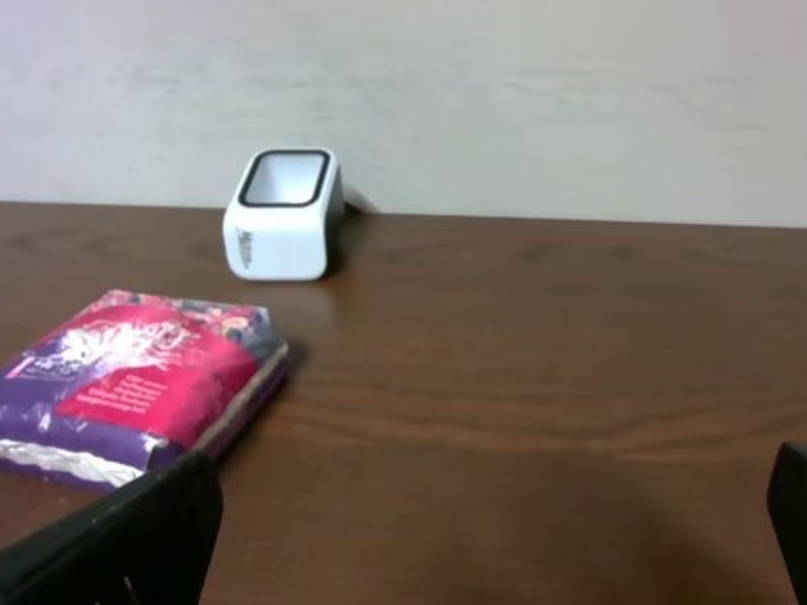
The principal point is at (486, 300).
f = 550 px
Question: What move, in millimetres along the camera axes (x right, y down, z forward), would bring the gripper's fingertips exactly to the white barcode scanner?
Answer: (-170, -117, 370)

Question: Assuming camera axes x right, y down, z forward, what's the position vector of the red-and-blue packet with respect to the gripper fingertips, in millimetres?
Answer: (-174, 9, 180)

